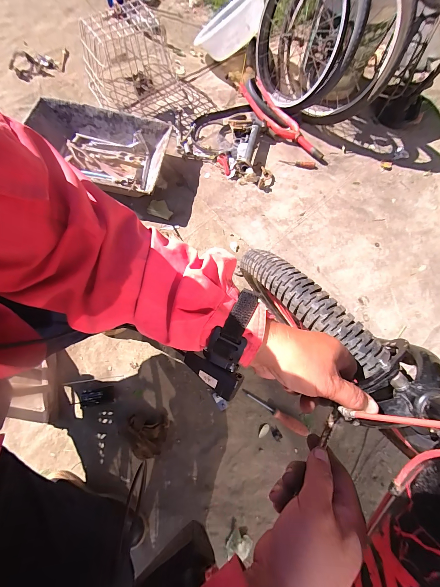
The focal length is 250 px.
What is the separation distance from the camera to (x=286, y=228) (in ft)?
2.979

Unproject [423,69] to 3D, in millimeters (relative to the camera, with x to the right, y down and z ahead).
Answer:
(889, -978, 1091)

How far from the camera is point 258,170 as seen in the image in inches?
38.73

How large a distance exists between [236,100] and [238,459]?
4.337 ft

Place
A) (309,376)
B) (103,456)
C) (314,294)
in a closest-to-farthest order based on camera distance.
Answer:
(309,376)
(314,294)
(103,456)

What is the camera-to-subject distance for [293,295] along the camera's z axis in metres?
0.352

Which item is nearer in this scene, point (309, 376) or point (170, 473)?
point (309, 376)

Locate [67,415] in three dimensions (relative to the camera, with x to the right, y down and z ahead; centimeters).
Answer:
(-40.3, 32.3, 66.1)

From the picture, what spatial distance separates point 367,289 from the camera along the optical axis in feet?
2.778

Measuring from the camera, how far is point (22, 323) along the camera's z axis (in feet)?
0.986

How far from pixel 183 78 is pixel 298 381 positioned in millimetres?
1356

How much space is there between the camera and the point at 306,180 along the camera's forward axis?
98.3 cm

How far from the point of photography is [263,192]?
956 mm

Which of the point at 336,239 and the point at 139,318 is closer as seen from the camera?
the point at 139,318

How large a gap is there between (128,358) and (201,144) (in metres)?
0.850

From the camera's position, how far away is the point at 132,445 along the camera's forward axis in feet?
2.084

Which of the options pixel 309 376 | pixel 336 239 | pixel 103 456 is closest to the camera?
pixel 309 376

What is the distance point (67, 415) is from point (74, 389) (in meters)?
0.064

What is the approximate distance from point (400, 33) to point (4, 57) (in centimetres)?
157.0

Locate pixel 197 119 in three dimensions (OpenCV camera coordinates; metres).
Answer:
(-0.091, -0.716, 1.028)

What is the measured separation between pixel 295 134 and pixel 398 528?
1161mm

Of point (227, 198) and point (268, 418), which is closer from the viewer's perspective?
point (268, 418)

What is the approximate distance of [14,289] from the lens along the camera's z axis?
0.205m
